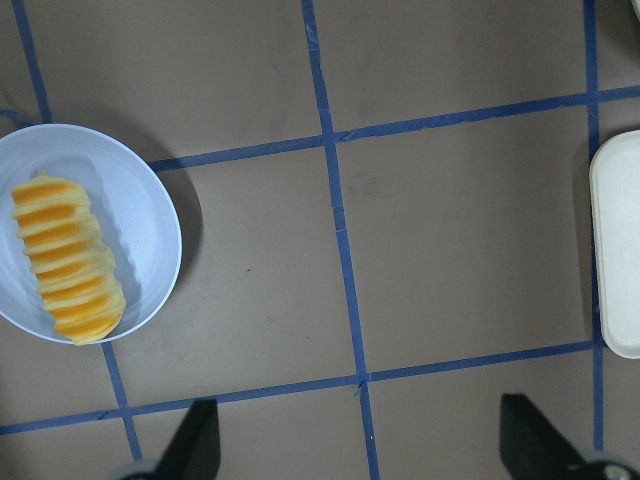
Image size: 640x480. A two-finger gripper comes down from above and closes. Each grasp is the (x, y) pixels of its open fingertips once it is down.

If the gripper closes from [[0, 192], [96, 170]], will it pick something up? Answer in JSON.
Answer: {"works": false, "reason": "off_balance"}

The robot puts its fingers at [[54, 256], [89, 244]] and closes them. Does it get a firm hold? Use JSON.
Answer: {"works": false, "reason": "too_narrow"}

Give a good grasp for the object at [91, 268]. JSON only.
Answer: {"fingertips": [[28, 266], [119, 241]]}

